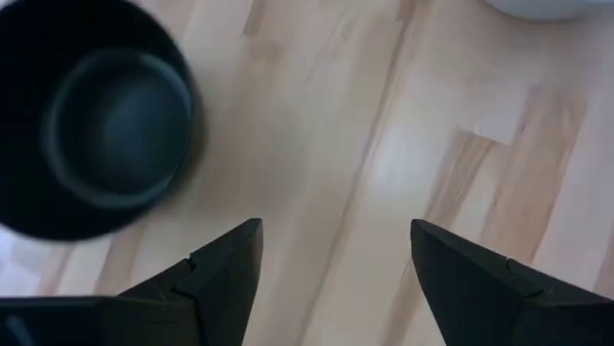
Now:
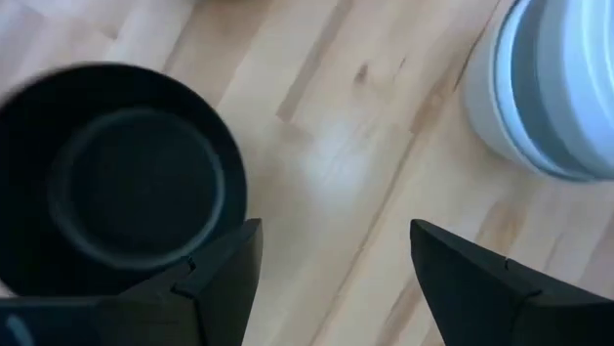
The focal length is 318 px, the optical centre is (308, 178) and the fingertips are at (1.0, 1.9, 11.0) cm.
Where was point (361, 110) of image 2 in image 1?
[335, 9]
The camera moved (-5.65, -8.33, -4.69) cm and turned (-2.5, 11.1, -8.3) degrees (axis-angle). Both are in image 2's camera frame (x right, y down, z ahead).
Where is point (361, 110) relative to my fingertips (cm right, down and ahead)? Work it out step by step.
Same point in image 1: (335, 9)
Lens distortion: small
Without the rotation = (335, 9) rotated by (2.5, -11.1, 8.3) degrees = (299, -7)
Shift in y = -7 - 110 = -117 px
Pixels from centre = -7 - 178 = -185 px
Depth = (focal length * move down - pixels from centre * move ahead) / shift = (318 * (-8.33) - (-185) * (-4.69)) / (-117) = (-2648.94 - 867.65) / (-117) = -3516.59 / (-117) = 30.1 cm
Right of the camera = (x - centre x) * depth / focal length = (361 - 308) * 30.1 / 318 = 5.0 cm
Down from the camera = (y - centre y) * depth / focal length = (110 - 178) * 30.1 / 318 = -6.4 cm
From the fingertips = (right, down, depth) - fingertips = (5.0, -6.4, 30.1) - (1.0, 1.9, 11.0) = (4.0, -8.3, 19.1) cm
Would the fingertips close on that exact spot? no
